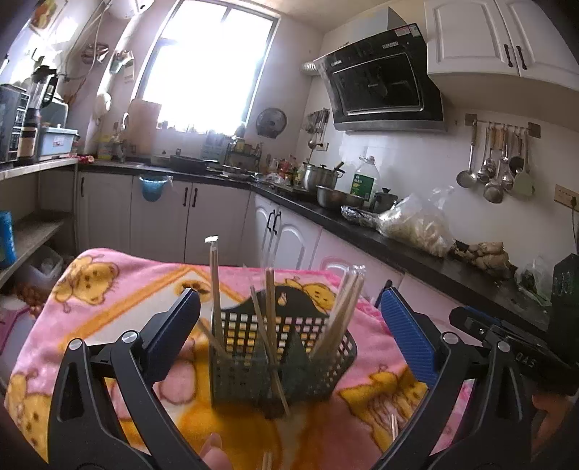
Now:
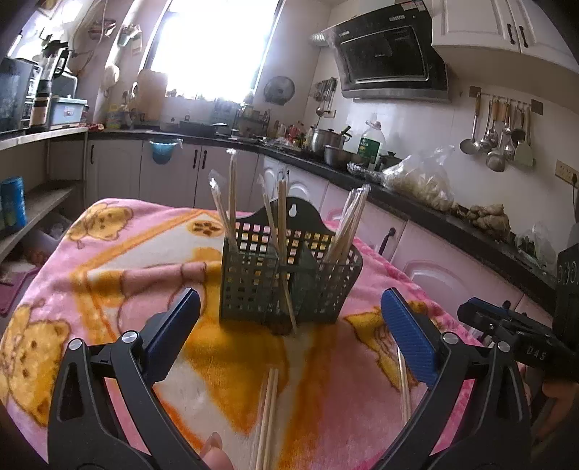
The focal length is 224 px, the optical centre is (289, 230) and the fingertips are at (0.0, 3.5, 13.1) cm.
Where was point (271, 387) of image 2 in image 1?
[265, 469]
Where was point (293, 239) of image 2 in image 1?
[283, 325]
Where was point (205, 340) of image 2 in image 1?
[199, 427]
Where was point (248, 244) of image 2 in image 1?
[236, 333]
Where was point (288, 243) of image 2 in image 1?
[278, 329]
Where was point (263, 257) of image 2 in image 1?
[252, 352]
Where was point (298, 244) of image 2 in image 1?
[288, 329]
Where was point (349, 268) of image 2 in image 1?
[342, 359]
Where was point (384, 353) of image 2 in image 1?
[378, 425]
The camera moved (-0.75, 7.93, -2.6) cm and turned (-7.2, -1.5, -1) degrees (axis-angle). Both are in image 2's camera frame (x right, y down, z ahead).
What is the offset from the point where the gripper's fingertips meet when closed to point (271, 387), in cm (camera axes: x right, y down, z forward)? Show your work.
Same point in image 1: (265, 469)
Lens distortion: too large to triangulate
Depth by eye ~ 19.3 cm
Right of the camera ~ -1.9 cm
Down from the camera ~ 16.6 cm
Offset = (right, down, depth) - fingertips = (-1.9, 16.6, 19.3) - (0.0, 3.5, 13.1) = (-1.9, 13.1, 6.2) cm
If I closed now, would that point be between the fingertips? no
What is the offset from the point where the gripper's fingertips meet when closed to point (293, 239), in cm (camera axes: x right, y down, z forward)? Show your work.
Same point in image 1: (283, 325)
Lens distortion: too large to triangulate
Depth by eye ~ 32.4 cm
Right of the camera = (x - centre x) * depth / focal length = (293 - 289) * 32.4 / 224 = 0.6 cm
Down from the camera = (y - centre y) * depth / focal length = (239 - 230) * 32.4 / 224 = 1.3 cm
Offset = (right, down, depth) - fingertips = (0.6, 1.3, 32.4) - (0.0, 3.5, 13.1) = (0.6, -2.2, 19.3) cm
If I closed now, would that point be between the fingertips? no
